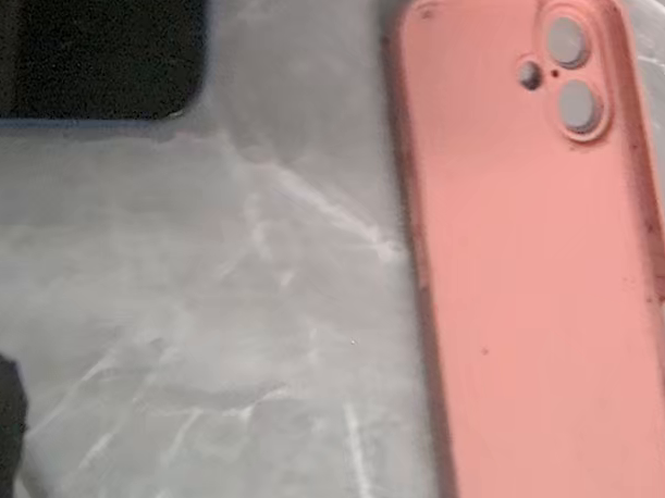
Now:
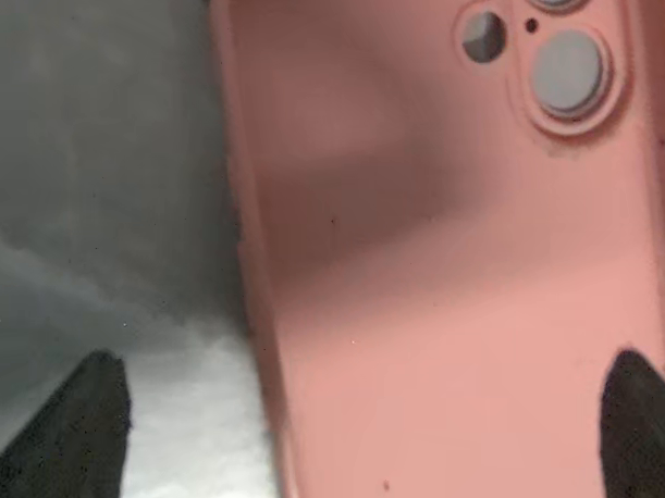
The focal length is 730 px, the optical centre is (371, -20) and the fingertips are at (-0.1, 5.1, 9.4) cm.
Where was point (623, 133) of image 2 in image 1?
[610, 142]
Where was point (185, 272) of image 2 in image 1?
[371, 195]
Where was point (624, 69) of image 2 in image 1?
[608, 104]
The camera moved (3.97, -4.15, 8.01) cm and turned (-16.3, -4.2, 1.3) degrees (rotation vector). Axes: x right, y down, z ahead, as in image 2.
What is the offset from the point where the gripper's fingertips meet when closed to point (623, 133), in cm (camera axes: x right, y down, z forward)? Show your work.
Match in image 1: (610, 142)
Lens distortion: small
Without the rotation = (610, 142) rotated by (16.3, 4.2, -1.3) degrees = (667, -73)
Parallax in y = -73 - 133 = -206 px
Pixels from centre = -73 - (-20) = -53 px
Depth = (focal length * move down - pixels from centre * move ahead) / parallax = (730 * (-4.15) - (-53) * 8.01) / (-206) = (-3029.5 - (-424.53)) / (-206) = -2604.97 / (-206) = 12.6 cm
Right of the camera = (x - centre x) * depth / focal length = (623 - 371) * 12.6 / 730 = 4.3 cm
Down from the camera = (y - centre y) * depth / focal length = (133 - (-20)) * 12.6 / 730 = 2.6 cm
From the fingertips = (right, down, depth) - fingertips = (4.3, 2.6, 12.6) - (-0.1, 5.1, 9.4) = (4.4, -2.5, 3.2) cm
Between the fingers? no
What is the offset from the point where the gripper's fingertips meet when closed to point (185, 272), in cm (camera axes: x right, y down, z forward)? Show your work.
Match in image 1: (371, 195)
Lens distortion: small
Without the rotation = (371, 195) rotated by (16.3, 4.2, -1.3) degrees = (426, -19)
Parallax in y = -19 - 272 = -291 px
Pixels from centre = -19 - (-20) = 1 px
Depth = (focal length * move down - pixels from centre * move ahead) / parallax = (730 * (-4.15) - 1 * 8.01) / (-291) = (-3029.5 - 8.01) / (-291) = -3037.51 / (-291) = 10.4 cm
Right of the camera ≈ -2.6 cm
Down from the camera ≈ 3.9 cm
From the fingertips = (right, down, depth) - fingertips = (-2.6, 3.9, 10.4) - (-0.1, 5.1, 9.4) = (-2.5, -1.2, 1.0) cm
Between the fingers? maybe
